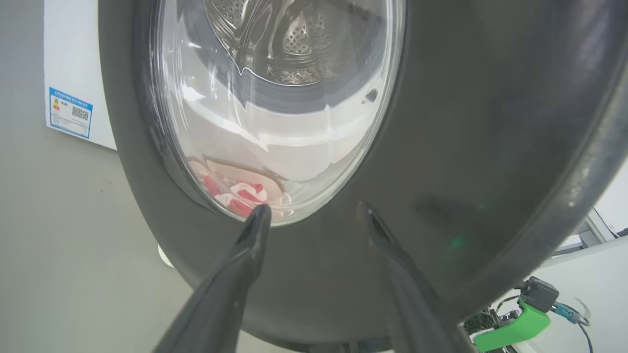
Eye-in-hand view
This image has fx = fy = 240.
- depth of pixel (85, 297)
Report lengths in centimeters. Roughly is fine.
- ~39cm.
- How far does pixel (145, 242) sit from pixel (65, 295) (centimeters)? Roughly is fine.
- ~16cm.
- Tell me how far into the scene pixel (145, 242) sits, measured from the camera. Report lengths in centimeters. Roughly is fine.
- ~51cm.
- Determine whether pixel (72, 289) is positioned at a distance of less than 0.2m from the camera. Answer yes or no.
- No.
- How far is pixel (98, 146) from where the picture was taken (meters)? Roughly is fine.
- ~0.54m.
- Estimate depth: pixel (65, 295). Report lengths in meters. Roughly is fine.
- ~0.37m.
